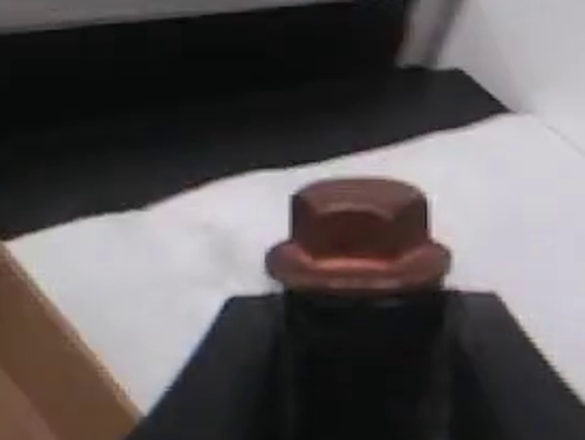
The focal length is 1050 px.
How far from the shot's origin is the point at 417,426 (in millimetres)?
105

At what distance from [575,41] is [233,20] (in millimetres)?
226

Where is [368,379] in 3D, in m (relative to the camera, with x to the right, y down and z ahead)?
(0.007, 0.015, 0.102)

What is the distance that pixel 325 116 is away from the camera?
0.596m

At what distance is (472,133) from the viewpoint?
61.4 centimetres

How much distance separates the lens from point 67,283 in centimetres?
42.8

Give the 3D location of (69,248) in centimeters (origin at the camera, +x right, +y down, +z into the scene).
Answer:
(-9.1, 1.1, 44.4)

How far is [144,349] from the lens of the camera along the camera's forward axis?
0.416 m

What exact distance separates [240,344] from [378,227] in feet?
0.057

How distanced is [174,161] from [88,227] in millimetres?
78

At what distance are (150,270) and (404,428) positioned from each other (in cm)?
35.0

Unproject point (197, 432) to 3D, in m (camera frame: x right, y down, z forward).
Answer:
(-0.008, 0.017, 0.090)

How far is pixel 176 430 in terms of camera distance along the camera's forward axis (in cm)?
9.0

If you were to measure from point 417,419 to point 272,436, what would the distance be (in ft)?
0.046

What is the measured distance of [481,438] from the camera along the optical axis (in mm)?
94

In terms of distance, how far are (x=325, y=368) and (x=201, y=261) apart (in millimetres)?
361

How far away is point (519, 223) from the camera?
0.566 meters

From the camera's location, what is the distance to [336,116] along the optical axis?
1.965 ft
